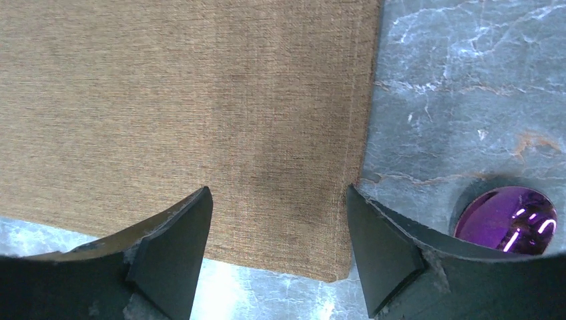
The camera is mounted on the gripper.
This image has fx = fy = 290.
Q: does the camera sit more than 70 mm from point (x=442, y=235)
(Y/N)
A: Y.
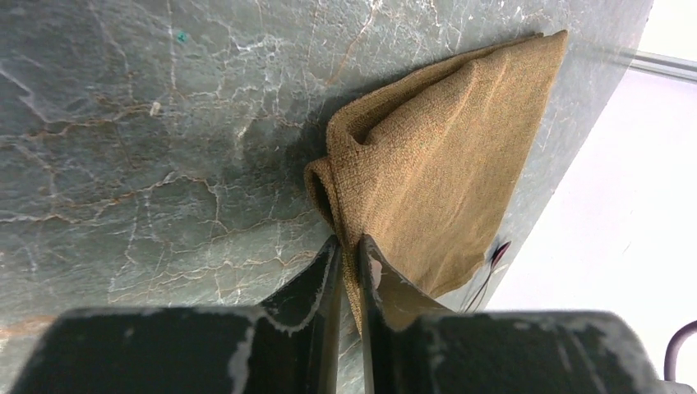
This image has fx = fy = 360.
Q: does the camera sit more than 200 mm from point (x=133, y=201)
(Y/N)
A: N.
